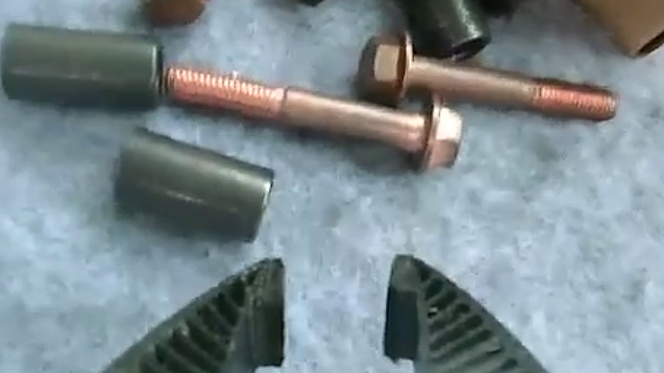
Would a 0.01 m slot accommodate the loose sleeve at (189, 185) widthwise? Write 1 for yes and 0 for no. 0
What's the real length of the loose sleeve at (189, 185), longest dimension? Reply in plain English. Along its longest axis, the loose sleeve at (189, 185) measures 0.033 m.
How far away from the viewer does the loose sleeve at (189, 185) sit? Reply in plain English. Along the camera's viewing axis, the loose sleeve at (189, 185) is 0.145 m out.
